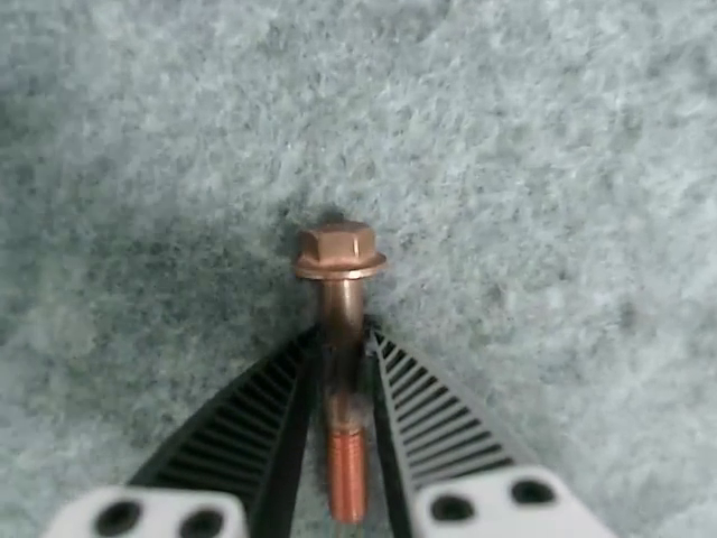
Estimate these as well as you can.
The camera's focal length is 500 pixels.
Estimate depth: the copper bolt located at x=344, y=294. Answer: 10.9 cm.
What's the range from the camera to the surface at x=207, y=111? Answer: 11.1 cm.
How far away does the surface at x=422, y=430 sit from the point where this was shot? Answer: 8.9 cm.
For this photo, is the surface at x=667, y=206 or the surface at x=459, y=443 closer to the camera? Answer: The surface at x=459, y=443.
Tell me the distance from the camera to the surface at x=361, y=84. Answer: 10.9 cm.
If I'm looking through this camera, how far away is the surface at x=150, y=249? Answer: 11.8 cm.
From the camera's point of view, is the surface at x=6, y=401 more than 30 cm away? Answer: No.
